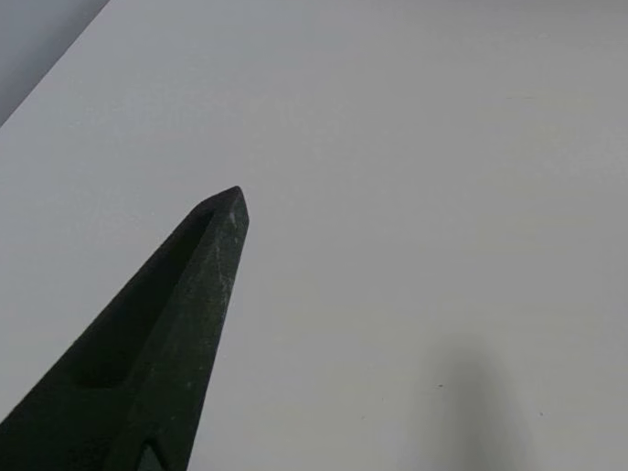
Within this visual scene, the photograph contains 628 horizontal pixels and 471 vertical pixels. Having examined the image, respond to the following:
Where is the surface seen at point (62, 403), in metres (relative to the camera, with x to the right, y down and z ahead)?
(-0.030, 0.020, 0.078)

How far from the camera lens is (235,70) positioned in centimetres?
35.0

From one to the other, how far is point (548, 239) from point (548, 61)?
0.463ft

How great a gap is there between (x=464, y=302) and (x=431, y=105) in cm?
12.8

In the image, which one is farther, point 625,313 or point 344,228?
point 344,228

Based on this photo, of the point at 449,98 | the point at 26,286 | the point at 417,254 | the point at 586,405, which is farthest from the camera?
the point at 449,98

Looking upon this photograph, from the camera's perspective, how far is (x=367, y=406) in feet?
0.62

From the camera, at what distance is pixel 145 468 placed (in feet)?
0.26

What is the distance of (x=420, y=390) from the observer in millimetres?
190

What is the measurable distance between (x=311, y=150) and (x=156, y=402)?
0.706 feet

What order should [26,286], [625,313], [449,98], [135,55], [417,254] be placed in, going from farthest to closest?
1. [135,55]
2. [449,98]
3. [26,286]
4. [417,254]
5. [625,313]

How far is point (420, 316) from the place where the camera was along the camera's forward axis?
21.0cm

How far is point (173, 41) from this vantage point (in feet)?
1.26

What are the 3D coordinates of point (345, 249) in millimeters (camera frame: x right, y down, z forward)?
(13, 5, 239)

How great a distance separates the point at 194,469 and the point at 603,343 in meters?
0.14

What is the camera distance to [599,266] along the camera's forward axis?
8.33 inches

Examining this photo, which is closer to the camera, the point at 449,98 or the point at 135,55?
the point at 449,98

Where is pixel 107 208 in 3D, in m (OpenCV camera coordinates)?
(-0.089, -0.012, 0.278)

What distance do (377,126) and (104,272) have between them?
0.14 meters

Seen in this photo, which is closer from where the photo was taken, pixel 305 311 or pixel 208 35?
pixel 305 311

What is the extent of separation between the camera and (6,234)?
274mm

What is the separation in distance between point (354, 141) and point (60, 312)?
144 millimetres

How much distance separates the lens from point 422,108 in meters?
0.30
